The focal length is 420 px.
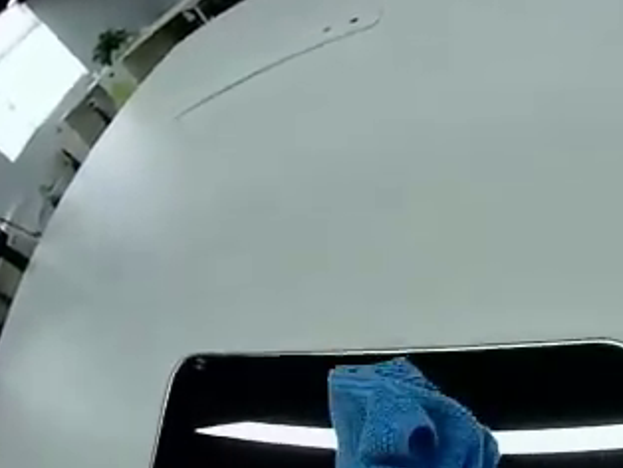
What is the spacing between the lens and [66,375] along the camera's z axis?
12.63 inches

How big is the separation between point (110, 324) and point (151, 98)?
0.600m

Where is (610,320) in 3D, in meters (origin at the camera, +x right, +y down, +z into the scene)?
(0.103, 0.027, 0.116)

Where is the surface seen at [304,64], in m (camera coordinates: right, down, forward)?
(-0.013, -0.169, 0.393)

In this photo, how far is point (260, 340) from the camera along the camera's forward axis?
7.94 inches

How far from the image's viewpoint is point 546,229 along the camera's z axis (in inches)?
5.99

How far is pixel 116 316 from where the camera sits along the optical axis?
0.310 meters

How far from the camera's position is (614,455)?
0.087 meters

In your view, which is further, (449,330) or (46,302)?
(46,302)

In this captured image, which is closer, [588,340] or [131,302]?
[588,340]

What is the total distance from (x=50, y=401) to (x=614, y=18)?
0.565 metres

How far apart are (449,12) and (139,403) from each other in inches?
15.14

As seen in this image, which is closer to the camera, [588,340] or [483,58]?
[588,340]

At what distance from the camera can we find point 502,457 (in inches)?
4.20

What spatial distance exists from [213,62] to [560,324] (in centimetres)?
64.3

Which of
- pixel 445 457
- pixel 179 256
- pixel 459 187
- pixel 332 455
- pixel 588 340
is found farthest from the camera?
pixel 179 256

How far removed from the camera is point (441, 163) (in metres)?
0.207

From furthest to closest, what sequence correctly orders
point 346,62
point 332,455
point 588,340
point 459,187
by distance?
point 346,62 → point 459,187 → point 332,455 → point 588,340

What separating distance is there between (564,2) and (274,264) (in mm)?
299

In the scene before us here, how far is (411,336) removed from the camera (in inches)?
6.18

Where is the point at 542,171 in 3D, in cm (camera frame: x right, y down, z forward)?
(10.3, -3.3, 17.0)

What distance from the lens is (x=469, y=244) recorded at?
168mm

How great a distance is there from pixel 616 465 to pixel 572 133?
15.5cm
